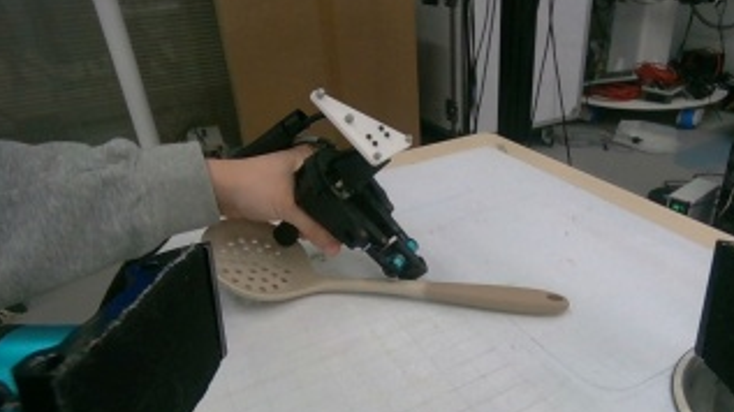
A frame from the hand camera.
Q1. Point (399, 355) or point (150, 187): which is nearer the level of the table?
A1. Point (399, 355)

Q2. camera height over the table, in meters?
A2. 0.264 metres

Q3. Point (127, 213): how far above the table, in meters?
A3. 0.110 metres

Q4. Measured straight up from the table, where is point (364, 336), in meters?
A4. 0.000 metres

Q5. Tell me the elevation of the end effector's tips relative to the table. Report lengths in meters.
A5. 0.201 metres

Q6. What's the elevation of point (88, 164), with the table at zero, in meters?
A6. 0.147 metres

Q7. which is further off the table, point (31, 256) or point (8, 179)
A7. Point (8, 179)

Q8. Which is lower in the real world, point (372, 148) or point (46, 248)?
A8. Point (46, 248)

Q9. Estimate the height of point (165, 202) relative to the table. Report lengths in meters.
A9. 0.109 metres

